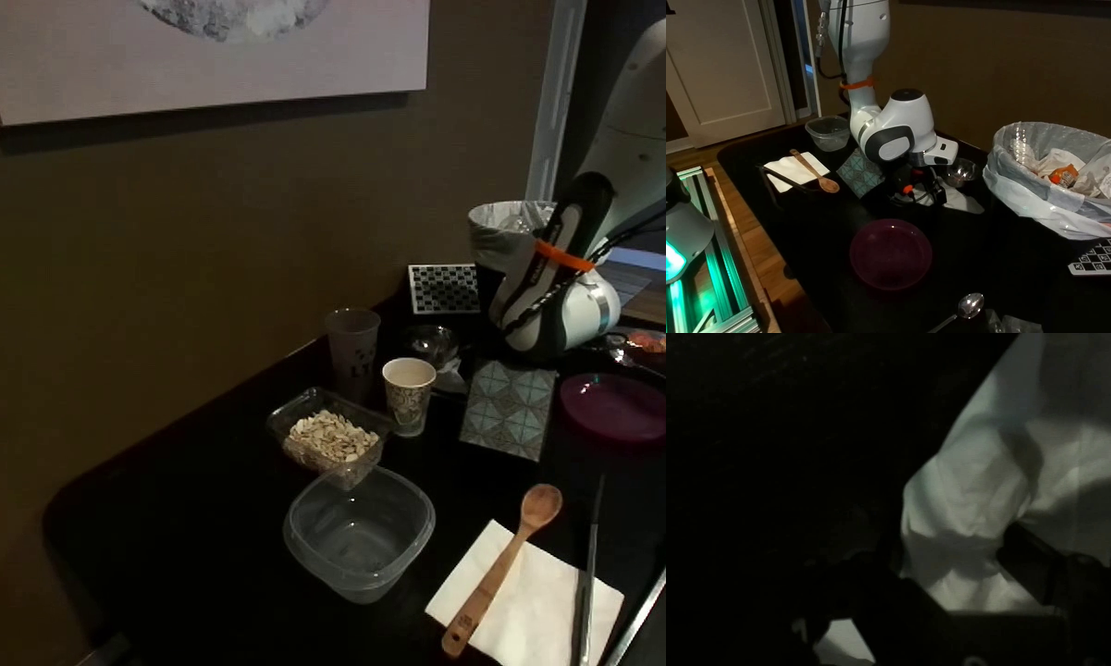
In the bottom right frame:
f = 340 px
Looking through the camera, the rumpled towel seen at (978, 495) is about 0.133 m away.
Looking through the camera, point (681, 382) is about 0.117 m away.
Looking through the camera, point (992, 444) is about 0.122 m away.
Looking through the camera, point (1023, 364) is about 0.107 m away.
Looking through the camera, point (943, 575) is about 0.159 m away.
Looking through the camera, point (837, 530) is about 0.161 m away.
